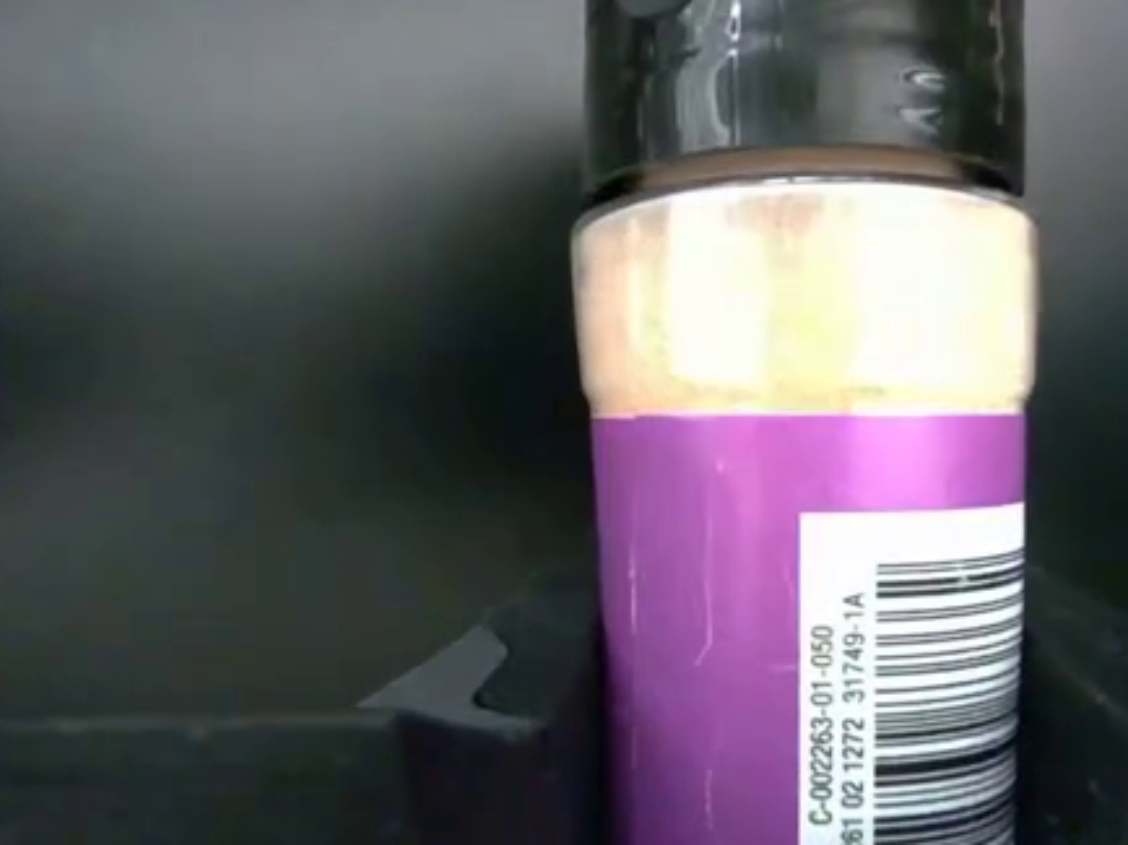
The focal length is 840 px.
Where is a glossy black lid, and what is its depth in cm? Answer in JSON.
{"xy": [778, 42], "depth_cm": 7.0}
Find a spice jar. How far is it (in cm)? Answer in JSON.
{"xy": [807, 232], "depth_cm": 6.9}
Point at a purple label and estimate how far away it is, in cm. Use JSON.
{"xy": [713, 482], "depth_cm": 7.3}
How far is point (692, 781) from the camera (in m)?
0.074
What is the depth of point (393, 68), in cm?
13.2
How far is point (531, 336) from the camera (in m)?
0.145
